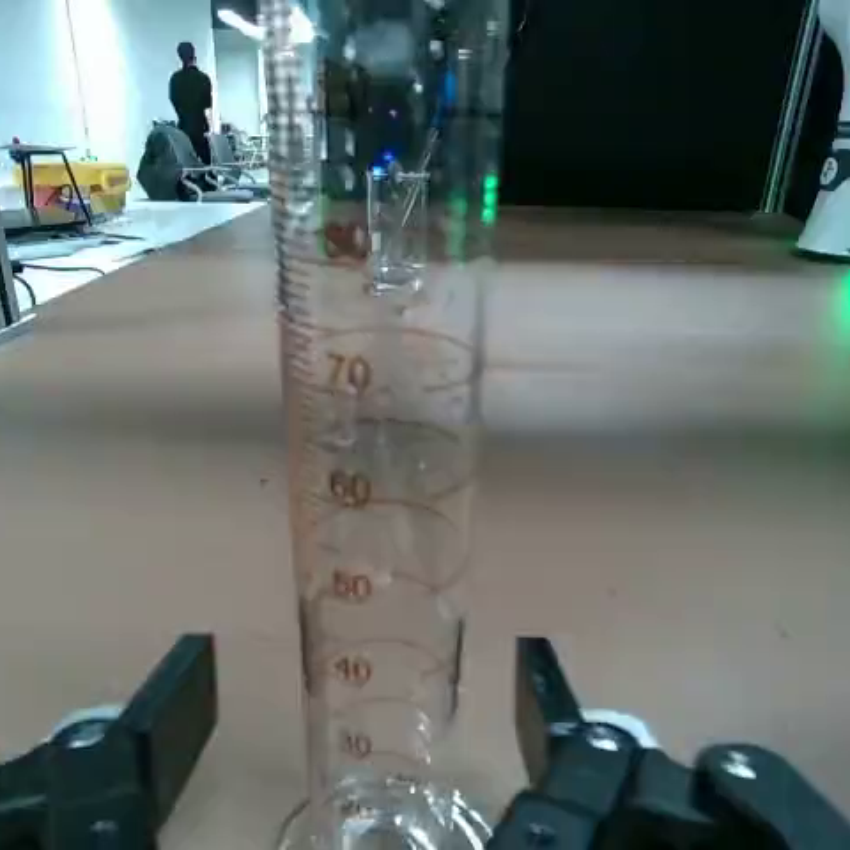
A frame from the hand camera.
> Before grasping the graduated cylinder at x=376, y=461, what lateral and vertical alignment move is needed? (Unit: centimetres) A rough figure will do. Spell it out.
right: zero centimetres, up: five centimetres
